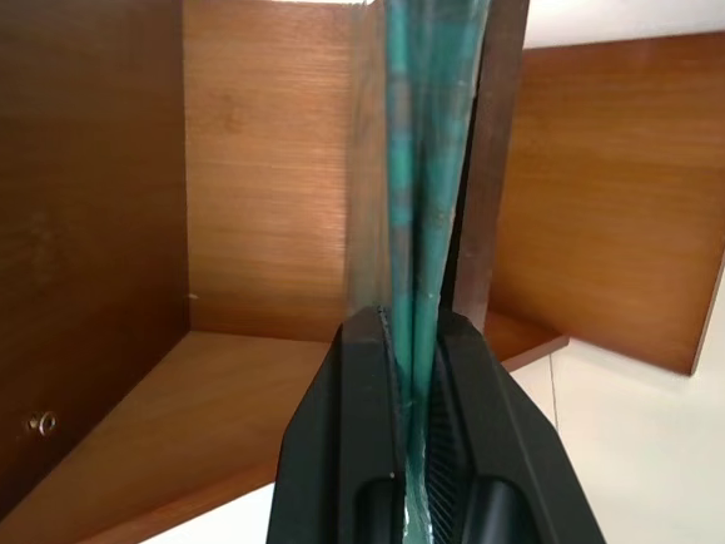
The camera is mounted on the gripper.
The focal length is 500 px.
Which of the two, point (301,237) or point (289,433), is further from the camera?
point (301,237)
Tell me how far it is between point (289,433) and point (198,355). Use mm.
203mm
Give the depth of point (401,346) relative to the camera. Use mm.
73mm
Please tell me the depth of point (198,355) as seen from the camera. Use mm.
253mm
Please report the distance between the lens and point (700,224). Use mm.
235mm
